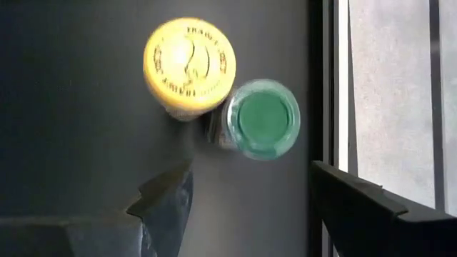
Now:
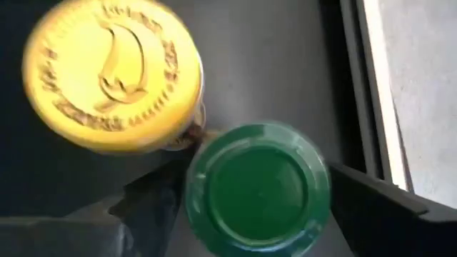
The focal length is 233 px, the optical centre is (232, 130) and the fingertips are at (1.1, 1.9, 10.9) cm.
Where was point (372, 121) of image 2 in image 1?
[331, 118]
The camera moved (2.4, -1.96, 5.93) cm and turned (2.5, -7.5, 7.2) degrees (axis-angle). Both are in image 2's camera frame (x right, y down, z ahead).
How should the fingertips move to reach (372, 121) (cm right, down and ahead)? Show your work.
In image 1: (331, 118)
Lens distortion: small
Corrected for the turn = (331, 118) rotated by (-2.5, 7.5, -7.2) degrees = (367, 113)
Disparity in y = 113 − 121 = -8 px, too small to triangulate
Depth ≈ 17.8 cm
Right of the camera = (x − centre x) × depth ÷ focal length = (372 − 232) × 17.8 ÷ 233 = 10.7 cm
Down from the camera = (y − centre y) × depth ÷ focal length = (121 − 130) × 17.8 ÷ 233 = -0.7 cm
From the fingertips = (right, down, depth) − fingertips = (10.7, -0.7, 17.8) − (1.1, 1.9, 10.9) = (9.6, -2.6, 6.9) cm
Is that point where the fingertips would close? no
